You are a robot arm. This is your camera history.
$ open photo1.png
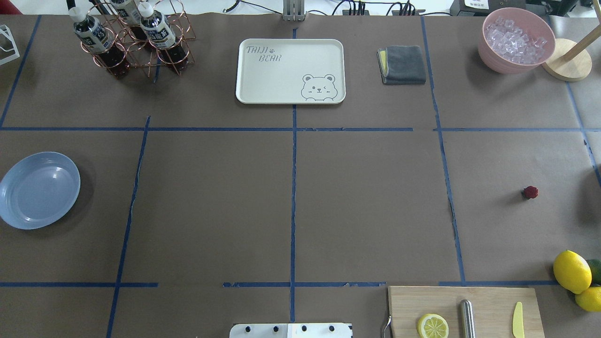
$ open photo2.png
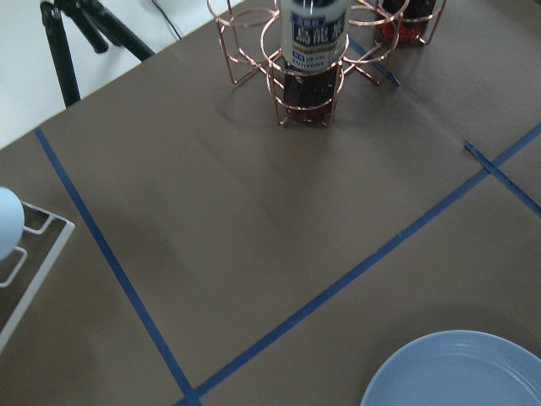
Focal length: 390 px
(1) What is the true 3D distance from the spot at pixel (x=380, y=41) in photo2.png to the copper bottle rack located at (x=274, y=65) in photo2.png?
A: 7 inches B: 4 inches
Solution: A: 7 inches
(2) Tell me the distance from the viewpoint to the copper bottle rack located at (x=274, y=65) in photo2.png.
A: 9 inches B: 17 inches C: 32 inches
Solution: B: 17 inches
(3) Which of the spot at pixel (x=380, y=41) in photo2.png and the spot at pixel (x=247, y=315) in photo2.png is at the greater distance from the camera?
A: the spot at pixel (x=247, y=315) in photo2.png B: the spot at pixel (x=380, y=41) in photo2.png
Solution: B: the spot at pixel (x=380, y=41) in photo2.png
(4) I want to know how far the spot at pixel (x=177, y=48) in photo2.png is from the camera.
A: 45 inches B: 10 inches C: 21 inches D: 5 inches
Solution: C: 21 inches
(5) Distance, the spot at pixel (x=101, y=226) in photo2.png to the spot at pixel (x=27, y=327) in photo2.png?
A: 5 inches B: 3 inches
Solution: A: 5 inches
